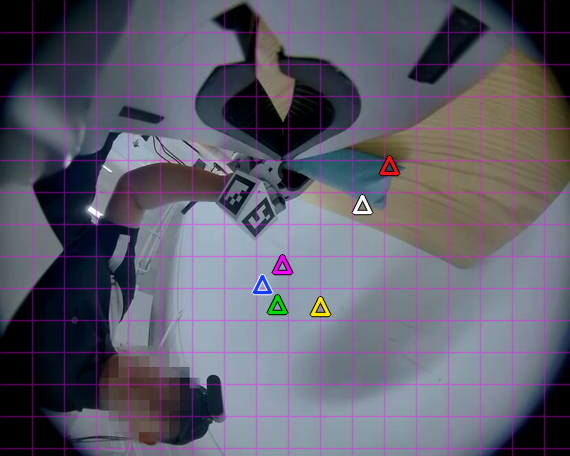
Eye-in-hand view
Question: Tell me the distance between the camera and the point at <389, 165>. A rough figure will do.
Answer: About 0.15 m

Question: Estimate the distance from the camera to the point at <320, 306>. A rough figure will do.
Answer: About 0.37 m

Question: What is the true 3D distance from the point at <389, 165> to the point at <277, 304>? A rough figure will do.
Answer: About 0.51 m

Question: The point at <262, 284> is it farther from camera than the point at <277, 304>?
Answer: Yes

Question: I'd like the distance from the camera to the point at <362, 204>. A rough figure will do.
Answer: About 0.31 m

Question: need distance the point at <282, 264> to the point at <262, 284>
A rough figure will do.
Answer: About 0.13 m

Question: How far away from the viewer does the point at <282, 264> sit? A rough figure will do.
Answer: About 0.53 m

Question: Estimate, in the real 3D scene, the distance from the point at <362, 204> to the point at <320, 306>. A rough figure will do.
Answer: About 0.32 m

